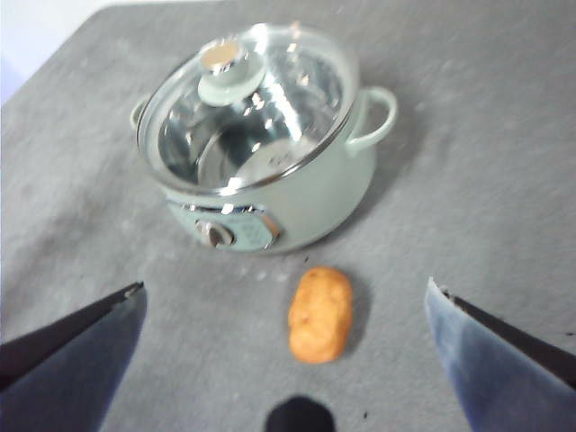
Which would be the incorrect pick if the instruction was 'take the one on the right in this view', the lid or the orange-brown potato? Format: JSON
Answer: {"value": "the lid"}
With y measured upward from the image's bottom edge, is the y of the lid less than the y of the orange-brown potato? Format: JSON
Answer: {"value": "no"}
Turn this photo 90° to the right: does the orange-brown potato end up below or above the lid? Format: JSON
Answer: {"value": "below"}
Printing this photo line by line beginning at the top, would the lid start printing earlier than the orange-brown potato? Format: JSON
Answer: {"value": "yes"}
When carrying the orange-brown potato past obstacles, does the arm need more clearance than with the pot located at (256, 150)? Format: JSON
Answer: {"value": "no"}
